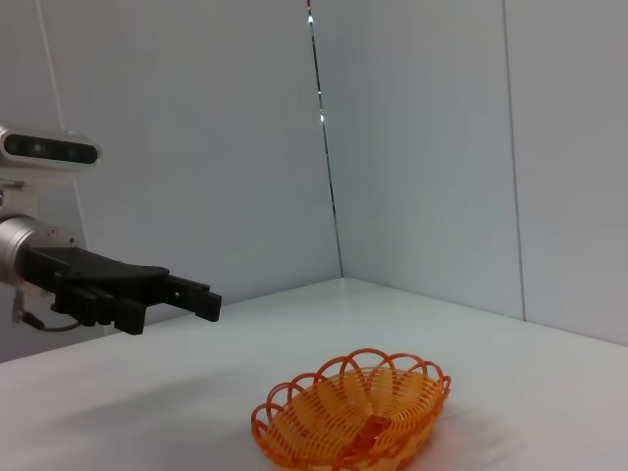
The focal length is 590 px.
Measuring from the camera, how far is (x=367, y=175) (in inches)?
36.81

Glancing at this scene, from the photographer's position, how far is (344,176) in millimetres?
997

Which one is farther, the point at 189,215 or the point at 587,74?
the point at 189,215

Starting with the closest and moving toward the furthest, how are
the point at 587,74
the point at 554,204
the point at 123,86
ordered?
the point at 587,74 → the point at 554,204 → the point at 123,86

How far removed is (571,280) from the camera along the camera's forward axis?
2.055 ft

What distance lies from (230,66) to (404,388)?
0.622 metres

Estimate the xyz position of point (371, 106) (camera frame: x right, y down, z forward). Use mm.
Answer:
(76, -194, 884)

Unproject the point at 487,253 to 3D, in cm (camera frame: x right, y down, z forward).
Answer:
(20.5, 2.0, 73.0)

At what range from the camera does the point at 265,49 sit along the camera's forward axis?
37.76 inches

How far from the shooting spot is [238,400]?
22.41 inches

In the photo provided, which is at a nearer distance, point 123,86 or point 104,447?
point 104,447

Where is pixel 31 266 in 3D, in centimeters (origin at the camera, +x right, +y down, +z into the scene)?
(-21.3, 2.2, 44.3)

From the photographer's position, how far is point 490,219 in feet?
2.342

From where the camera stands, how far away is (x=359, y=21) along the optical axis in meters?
0.869

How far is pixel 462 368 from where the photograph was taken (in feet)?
1.912

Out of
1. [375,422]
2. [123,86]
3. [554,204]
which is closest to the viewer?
[375,422]

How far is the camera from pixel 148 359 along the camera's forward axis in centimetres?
73.0

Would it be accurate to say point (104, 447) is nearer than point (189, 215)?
Yes

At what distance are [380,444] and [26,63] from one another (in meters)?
0.688

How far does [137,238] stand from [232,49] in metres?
0.328

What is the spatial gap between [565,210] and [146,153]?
58.6cm

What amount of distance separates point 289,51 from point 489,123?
422mm

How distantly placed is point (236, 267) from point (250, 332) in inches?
8.00
